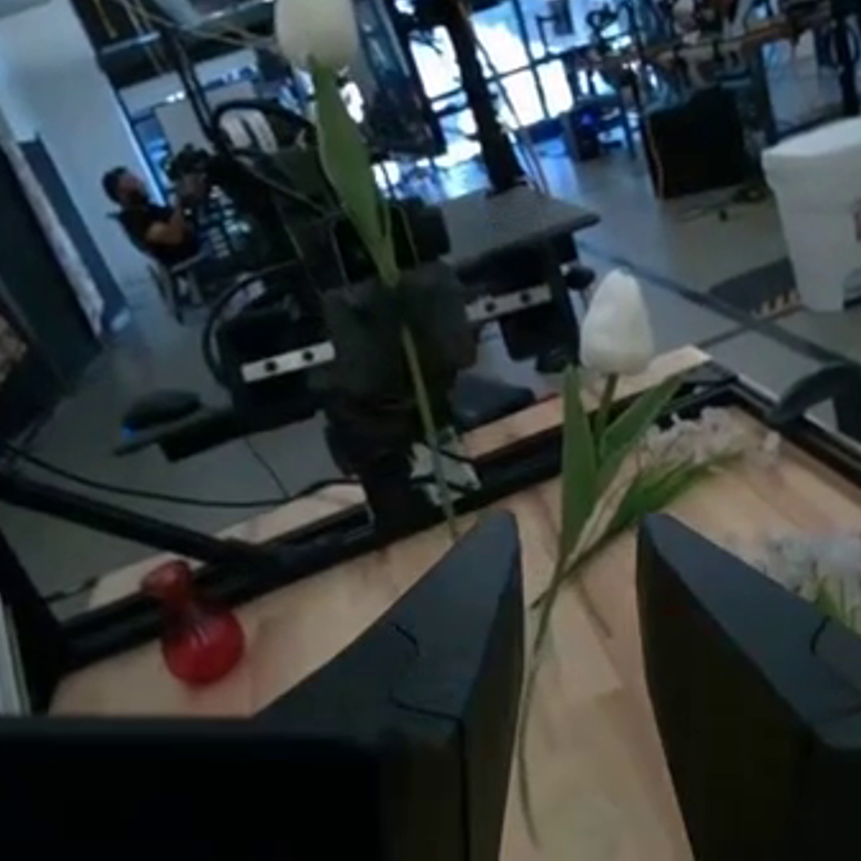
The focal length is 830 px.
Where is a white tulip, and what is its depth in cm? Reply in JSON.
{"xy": [614, 335], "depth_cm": 33.3}
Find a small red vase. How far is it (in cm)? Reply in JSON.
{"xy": [200, 629], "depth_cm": 69.9}
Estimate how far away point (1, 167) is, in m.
5.169
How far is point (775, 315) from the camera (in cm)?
311.9
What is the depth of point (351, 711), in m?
0.059
